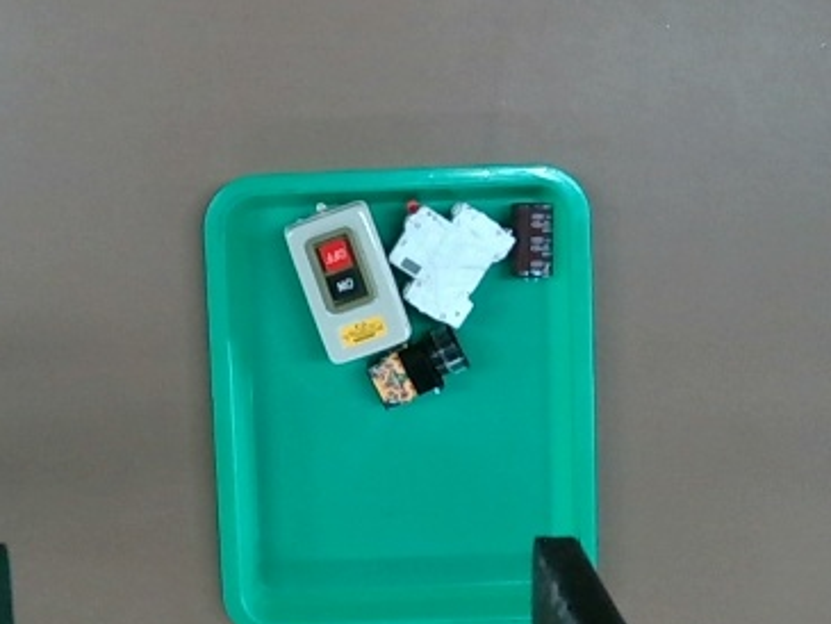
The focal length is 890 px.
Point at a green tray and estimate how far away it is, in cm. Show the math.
Location: (281, 534)
Endpoints: (213, 411), (595, 397)
Apparent size = √((595 − 213)² + (411 − 397)²) = 382 px
Actual size ≈ 26.8 cm
Depth = focal length × actual size ÷ apparent size = 890 × 26.8 ÷ 382 = 62.4 cm
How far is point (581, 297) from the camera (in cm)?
61.2
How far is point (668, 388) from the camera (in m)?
0.634
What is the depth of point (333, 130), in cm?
62.2
